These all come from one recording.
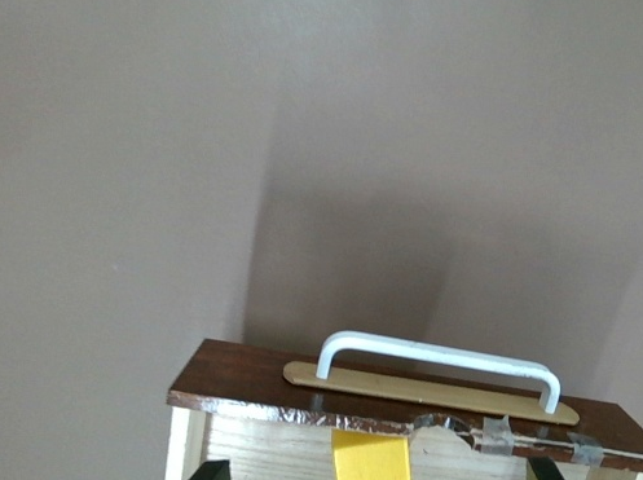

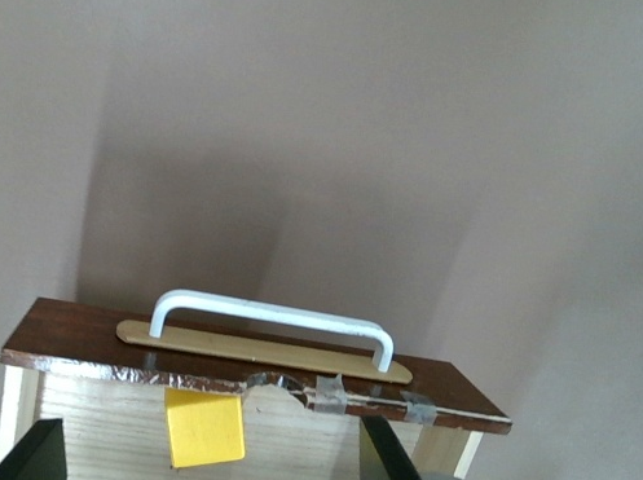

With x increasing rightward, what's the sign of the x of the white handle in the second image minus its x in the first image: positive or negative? negative
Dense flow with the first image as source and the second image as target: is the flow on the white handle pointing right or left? left
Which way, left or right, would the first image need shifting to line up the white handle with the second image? left
